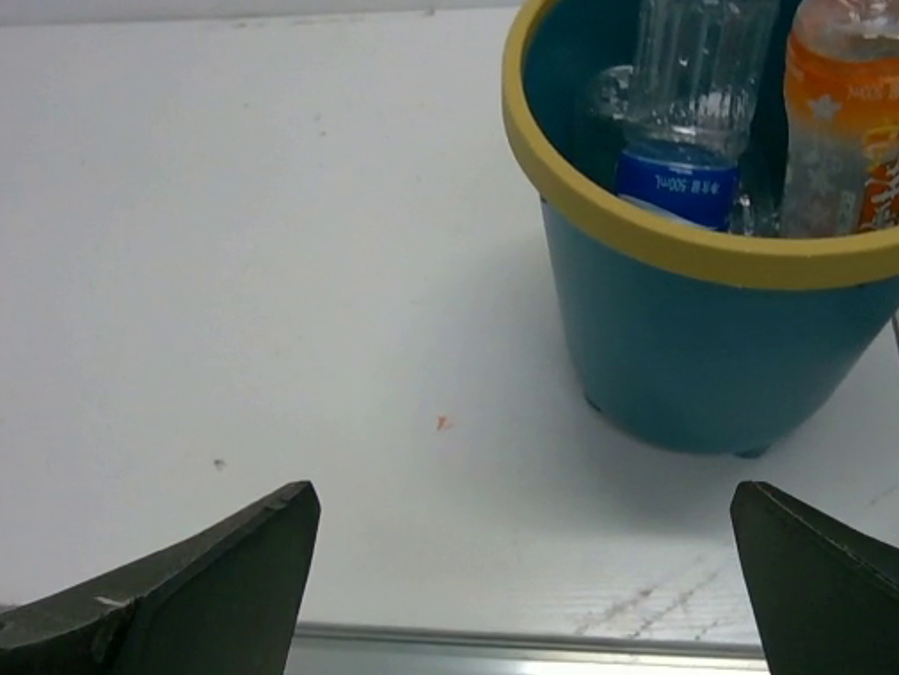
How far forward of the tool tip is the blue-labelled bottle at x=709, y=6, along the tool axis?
Roughly 25.8 cm.

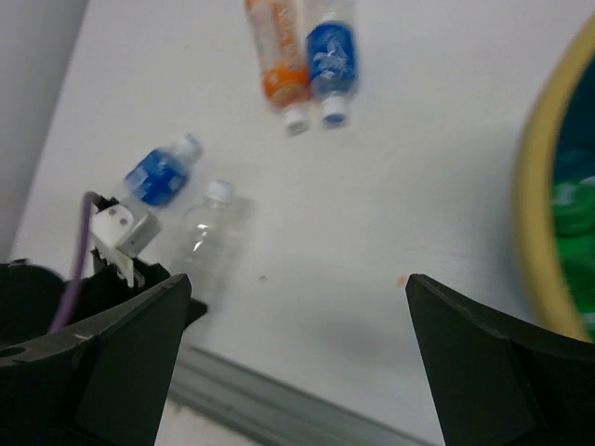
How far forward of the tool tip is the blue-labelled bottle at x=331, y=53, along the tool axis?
Roughly 38.5 cm.

